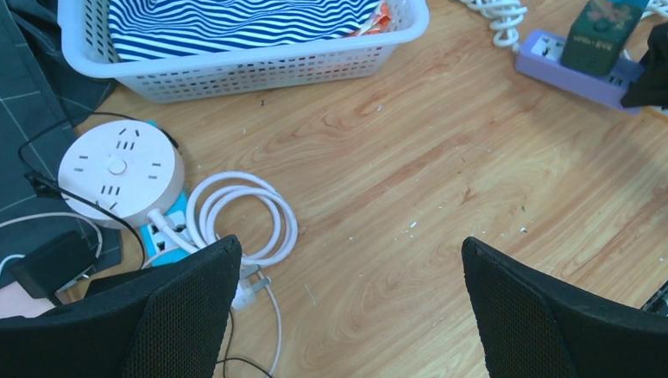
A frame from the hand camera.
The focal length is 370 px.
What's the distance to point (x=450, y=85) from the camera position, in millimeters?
Approx. 479mm.
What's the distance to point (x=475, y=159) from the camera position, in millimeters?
Approx. 440mm.
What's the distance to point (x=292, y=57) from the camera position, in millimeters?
Approx. 356mm.
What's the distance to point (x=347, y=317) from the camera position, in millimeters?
Approx. 364mm.
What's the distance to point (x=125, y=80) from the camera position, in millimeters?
Approx. 361mm.
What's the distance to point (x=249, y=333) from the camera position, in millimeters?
Approx. 353mm.
